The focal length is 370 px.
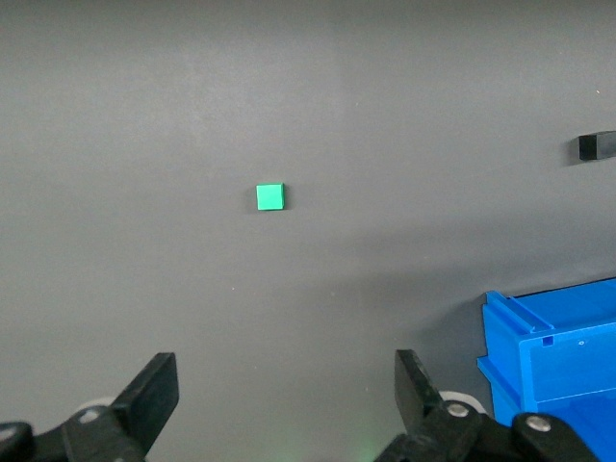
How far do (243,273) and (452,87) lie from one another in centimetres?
41.7

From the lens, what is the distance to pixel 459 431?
0.314ft

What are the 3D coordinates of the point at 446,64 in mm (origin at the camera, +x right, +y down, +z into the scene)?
(190, -241, 522)

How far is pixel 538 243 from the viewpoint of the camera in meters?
0.579

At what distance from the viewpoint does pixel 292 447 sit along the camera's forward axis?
0.660 m

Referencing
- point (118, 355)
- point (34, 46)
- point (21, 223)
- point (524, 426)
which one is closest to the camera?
point (524, 426)

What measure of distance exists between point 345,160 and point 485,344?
382 millimetres

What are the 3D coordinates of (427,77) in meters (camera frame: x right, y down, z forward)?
(0.166, -0.224, 0.527)

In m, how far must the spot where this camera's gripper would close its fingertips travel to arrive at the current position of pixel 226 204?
0.433

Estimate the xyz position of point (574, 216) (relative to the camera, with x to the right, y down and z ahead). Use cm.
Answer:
(40.6, -2.9, 57.0)

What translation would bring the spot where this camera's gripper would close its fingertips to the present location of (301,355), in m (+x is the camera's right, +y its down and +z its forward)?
(-0.005, 0.138, 0.456)

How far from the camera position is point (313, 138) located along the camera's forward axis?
54.5 cm

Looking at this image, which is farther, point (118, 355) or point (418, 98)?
point (118, 355)

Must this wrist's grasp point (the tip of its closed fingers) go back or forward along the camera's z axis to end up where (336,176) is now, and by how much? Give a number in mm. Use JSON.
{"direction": "forward", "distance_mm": 393}

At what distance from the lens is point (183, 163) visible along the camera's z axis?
552mm

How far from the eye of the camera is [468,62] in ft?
1.713

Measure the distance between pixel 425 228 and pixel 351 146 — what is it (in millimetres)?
170

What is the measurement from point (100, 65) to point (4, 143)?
0.187 metres

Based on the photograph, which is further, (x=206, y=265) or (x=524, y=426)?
(x=206, y=265)

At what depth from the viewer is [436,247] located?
1.907ft

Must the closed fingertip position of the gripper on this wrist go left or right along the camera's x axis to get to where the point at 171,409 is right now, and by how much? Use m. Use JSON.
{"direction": "left", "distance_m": 0.044}

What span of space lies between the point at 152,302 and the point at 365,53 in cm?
49.9

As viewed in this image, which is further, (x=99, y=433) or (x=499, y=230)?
(x=499, y=230)

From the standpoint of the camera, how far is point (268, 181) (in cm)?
55.9

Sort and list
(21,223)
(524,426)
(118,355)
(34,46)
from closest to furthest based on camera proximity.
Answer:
1. (524,426)
2. (34,46)
3. (21,223)
4. (118,355)

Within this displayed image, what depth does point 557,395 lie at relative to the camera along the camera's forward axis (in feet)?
2.060

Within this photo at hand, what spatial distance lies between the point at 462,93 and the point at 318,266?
1.082 ft
